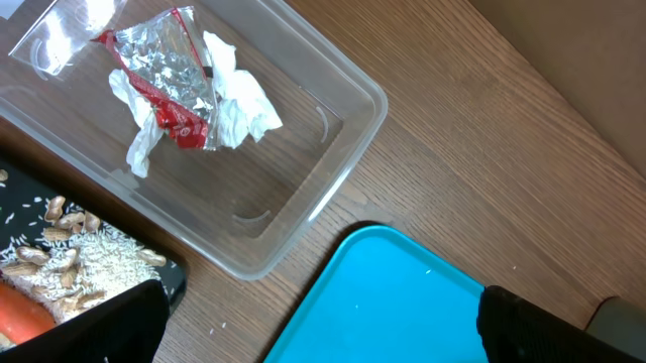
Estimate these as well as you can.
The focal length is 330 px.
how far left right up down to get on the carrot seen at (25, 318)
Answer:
Approximately 26.1 centimetres left and 16.0 centimetres down.
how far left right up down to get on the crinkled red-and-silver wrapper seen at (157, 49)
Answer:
Approximately 13.8 centimetres left and 5.2 centimetres up.
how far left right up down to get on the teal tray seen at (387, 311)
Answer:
Approximately 7.0 centimetres right and 21.8 centimetres down.
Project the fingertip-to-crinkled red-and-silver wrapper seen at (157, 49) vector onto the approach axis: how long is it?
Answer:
Around 22.0 centimetres forward.
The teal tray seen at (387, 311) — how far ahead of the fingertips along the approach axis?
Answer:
19.4 centimetres ahead.
